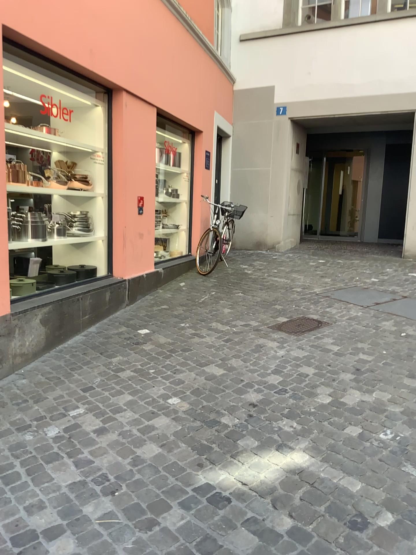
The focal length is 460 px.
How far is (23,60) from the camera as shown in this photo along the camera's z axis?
11.6ft

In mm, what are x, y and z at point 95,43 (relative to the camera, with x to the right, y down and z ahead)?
(-975, -1994, 3965)

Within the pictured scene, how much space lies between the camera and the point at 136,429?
8.27ft

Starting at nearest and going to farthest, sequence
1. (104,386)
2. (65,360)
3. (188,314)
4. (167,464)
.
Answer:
(167,464) → (104,386) → (65,360) → (188,314)

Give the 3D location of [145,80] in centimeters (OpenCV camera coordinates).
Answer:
(-68, -207, 490)

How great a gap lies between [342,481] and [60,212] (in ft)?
11.7

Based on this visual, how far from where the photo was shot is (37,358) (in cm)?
352

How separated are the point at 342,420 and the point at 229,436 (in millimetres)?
636

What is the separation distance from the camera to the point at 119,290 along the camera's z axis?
15.6 ft

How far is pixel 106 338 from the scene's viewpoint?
3.97m

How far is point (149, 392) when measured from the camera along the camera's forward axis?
2.96m

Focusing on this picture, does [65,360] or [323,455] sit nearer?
[323,455]

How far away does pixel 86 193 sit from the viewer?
15.6 feet

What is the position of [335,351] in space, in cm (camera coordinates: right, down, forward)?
(98, 58, 357)

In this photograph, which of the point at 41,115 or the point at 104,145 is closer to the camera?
the point at 41,115

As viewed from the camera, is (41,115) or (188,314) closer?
(41,115)

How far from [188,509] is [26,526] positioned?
65cm

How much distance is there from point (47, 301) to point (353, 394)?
2.37 meters

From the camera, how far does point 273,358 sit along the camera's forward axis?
3.49 meters

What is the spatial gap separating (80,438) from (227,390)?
38.2 inches

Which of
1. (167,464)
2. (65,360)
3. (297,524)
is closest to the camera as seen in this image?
(297,524)

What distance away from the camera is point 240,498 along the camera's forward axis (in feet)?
6.43

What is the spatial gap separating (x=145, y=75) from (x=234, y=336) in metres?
2.93
